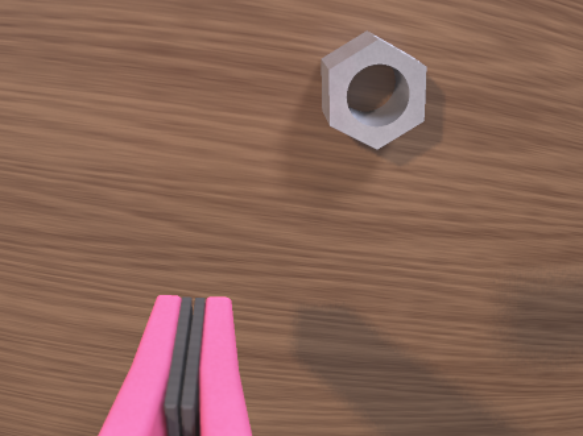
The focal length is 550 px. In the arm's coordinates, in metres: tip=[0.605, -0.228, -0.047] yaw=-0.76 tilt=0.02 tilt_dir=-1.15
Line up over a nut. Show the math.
Nut: pixel (381, 117)
Going straight down, the gripper lands at: (204, 238)
Error right in the picture ~ 0.048 m
Error up in the picture ~ 0.043 m
Picture right, in the arm's axes = (cos(yaw), sin(yaw)) = (cos(-0.76), sin(-0.76)) = (0.725, -0.689)
Picture up, in the arm's axes = (-sin(yaw), cos(yaw)) = (0.689, 0.725)
Move = error right * picture right + error up * picture up = 0.048 * (0.725, -0.689) + 0.043 * (0.689, 0.725) = (0.064, -0.002) m
Goal = tip + move = (0.605, -0.228) + (0.064, -0.002) = (0.669, -0.230) m
Distance to move = sqrt(0.064**2 + (-0.002)**2) = 0.064 m
Lined up before the move (within 0.02 m)? 0.064 >= 0.02, so no
